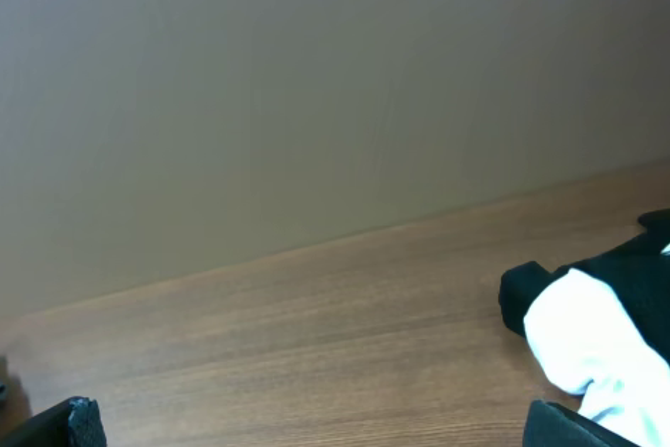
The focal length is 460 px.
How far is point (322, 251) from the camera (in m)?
0.62
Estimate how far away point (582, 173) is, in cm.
55.9
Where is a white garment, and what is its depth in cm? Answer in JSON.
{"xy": [599, 362], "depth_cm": 28.3}
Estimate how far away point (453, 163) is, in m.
0.57
